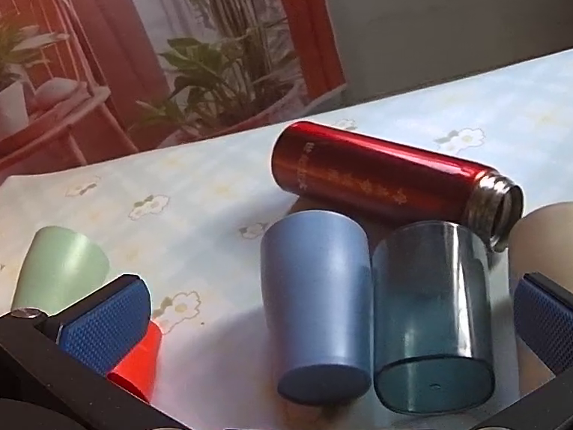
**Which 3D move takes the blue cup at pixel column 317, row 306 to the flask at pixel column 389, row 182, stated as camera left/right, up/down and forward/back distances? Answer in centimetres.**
4.4 to the right, then 6.1 up, then 8.0 forward

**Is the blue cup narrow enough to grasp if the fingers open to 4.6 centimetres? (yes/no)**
no

